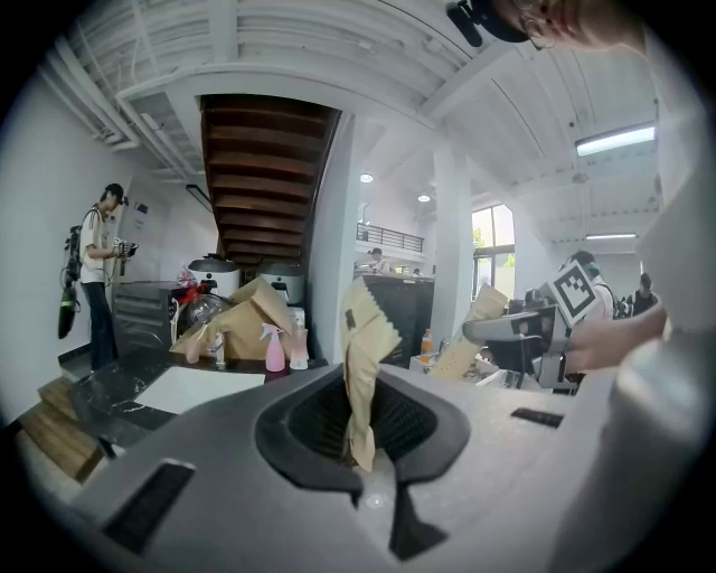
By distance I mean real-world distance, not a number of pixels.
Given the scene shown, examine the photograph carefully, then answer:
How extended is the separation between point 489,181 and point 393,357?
8.057 feet

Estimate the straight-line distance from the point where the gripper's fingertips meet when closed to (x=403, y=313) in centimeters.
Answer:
132.0

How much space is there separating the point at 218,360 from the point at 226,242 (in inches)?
96.83

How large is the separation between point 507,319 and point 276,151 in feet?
7.175

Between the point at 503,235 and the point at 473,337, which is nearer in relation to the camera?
the point at 473,337

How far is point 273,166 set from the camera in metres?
1.496

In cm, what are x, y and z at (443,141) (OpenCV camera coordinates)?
(87.1, -144.6, 130.1)

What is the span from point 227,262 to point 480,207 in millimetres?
5722

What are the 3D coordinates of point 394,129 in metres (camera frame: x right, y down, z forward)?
(0.374, -1.582, 1.348)

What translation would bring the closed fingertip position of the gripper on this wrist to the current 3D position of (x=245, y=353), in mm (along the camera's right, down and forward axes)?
(-554, 287, 587)

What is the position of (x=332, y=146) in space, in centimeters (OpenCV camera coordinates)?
(-33.9, -186.4, 189.7)

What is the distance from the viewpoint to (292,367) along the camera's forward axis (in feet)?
2.287

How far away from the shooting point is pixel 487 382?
70.6cm

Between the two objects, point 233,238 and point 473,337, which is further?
point 233,238

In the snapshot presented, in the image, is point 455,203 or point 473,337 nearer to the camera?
point 473,337

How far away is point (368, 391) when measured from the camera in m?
0.089

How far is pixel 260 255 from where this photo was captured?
2.628 meters

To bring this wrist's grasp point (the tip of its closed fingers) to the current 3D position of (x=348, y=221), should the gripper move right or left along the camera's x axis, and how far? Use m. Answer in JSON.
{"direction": "left", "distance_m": 0.072}

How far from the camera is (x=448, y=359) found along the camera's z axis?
0.753 feet

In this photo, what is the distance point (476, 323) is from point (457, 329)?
1.222 metres

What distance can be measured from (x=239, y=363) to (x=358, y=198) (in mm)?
1222

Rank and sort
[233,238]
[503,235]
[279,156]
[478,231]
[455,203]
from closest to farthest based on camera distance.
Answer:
[455,203], [279,156], [233,238], [503,235], [478,231]

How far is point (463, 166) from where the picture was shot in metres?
1.267

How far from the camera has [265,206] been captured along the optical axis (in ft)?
6.295

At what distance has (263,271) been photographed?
167.1 centimetres

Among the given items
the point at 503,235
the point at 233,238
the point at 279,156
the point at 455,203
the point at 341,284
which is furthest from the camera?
the point at 503,235

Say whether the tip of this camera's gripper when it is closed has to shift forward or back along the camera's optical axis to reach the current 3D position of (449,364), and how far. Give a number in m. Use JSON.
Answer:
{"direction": "forward", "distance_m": 0.118}
